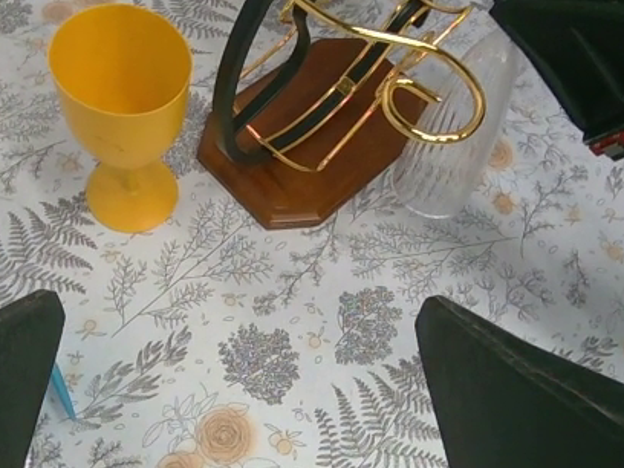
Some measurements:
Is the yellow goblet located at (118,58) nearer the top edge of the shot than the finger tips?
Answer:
Yes.
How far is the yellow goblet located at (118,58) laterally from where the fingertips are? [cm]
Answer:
Looks like 7.9 centimeters left.
